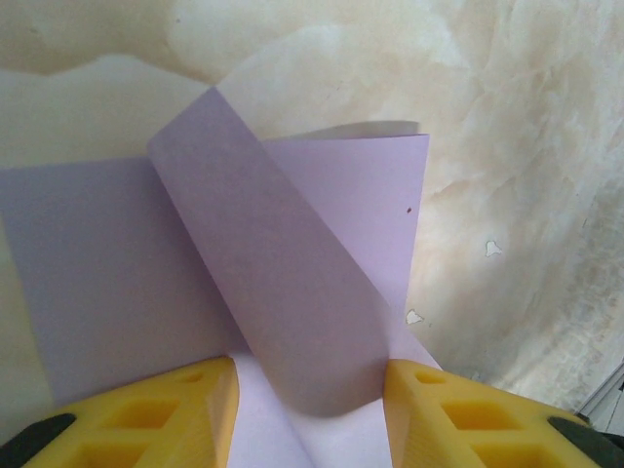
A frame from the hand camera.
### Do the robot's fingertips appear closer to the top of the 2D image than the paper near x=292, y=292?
no

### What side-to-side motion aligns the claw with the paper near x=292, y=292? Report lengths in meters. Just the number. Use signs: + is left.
0.004

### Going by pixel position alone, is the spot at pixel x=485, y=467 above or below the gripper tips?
below

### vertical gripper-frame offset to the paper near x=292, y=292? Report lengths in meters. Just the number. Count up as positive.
0.026

